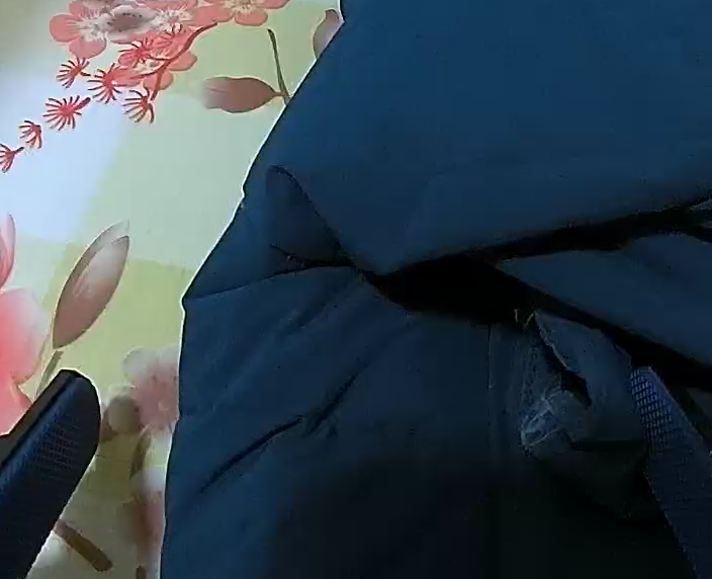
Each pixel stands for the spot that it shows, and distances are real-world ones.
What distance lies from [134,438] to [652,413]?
100mm

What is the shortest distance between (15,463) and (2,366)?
5.1 cm

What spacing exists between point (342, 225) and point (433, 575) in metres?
0.06

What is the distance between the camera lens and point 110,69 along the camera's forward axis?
173 mm

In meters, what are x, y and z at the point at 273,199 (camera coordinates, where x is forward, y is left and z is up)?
(0.115, 0.015, 0.017)

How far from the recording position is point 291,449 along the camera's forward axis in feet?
0.34

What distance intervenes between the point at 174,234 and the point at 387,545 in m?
0.09

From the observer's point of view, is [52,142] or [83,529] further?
[52,142]

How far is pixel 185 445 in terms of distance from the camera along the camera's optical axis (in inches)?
4.32

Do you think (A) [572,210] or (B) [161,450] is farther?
(B) [161,450]

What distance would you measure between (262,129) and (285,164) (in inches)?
2.32

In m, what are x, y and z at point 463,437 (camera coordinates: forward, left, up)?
(0.106, -0.019, -0.026)

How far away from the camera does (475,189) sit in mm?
103

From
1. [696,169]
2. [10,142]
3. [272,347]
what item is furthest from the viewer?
[10,142]

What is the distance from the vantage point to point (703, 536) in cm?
7.8

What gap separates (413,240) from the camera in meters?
0.10

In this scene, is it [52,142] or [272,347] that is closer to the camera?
[272,347]

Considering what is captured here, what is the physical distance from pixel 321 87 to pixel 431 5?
0.03m

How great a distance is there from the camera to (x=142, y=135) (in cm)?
16.2

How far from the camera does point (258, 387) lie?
0.362 ft

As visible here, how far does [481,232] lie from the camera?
0.10 m

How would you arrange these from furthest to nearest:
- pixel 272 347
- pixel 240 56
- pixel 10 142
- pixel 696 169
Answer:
pixel 240 56
pixel 10 142
pixel 272 347
pixel 696 169

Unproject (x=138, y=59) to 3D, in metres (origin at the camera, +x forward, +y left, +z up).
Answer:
(0.177, 0.069, 0.070)
